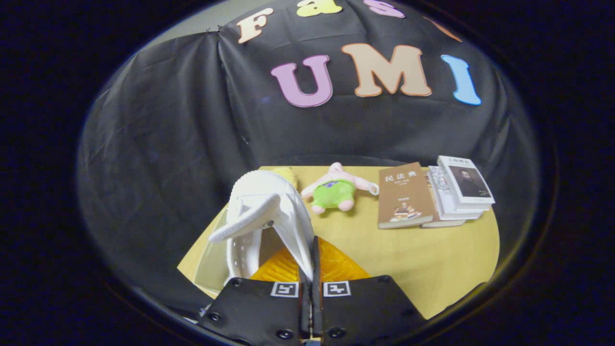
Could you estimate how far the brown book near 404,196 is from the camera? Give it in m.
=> 0.420 m
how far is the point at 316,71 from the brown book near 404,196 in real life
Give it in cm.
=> 73.2 cm
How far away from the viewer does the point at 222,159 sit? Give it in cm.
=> 88.0 cm
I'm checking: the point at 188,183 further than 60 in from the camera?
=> no
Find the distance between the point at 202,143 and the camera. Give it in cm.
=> 74.6 cm
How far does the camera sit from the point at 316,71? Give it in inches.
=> 23.6 in
